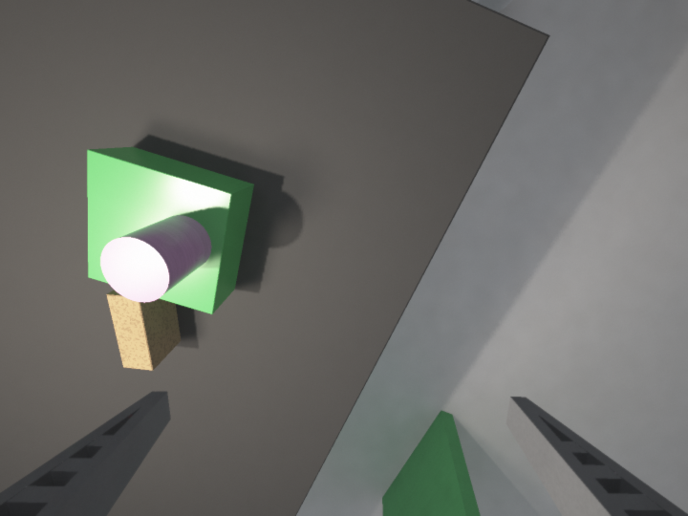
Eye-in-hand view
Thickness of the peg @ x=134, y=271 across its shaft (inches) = 1.9 in
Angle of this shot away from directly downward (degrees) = 22°
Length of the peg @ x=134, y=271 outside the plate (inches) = 2.5 in
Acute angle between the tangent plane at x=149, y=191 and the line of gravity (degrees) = 90°
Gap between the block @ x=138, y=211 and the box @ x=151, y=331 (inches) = 0.2 in
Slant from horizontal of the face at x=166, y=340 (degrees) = 90°
